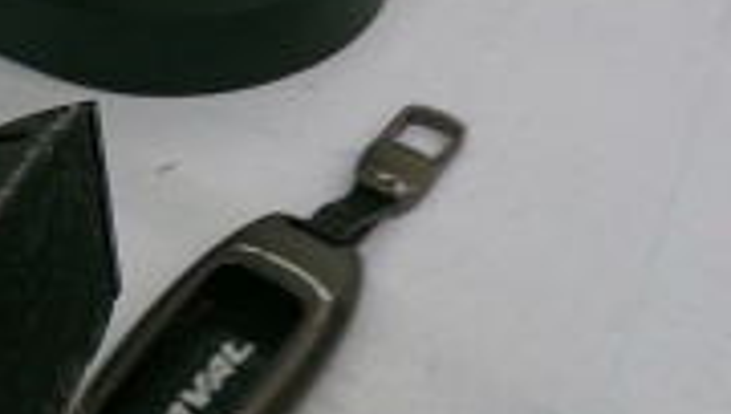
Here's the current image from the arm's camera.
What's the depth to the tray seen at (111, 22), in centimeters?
Approximately 25.1 cm.
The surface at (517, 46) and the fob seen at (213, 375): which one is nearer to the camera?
The fob seen at (213, 375).
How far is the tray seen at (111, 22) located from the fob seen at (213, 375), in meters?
Approximately 0.113 m.
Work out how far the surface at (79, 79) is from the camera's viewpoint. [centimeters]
Approximately 26.9 cm.
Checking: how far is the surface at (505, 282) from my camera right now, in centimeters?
Approximately 23.0 cm.
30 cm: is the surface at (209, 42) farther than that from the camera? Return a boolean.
False
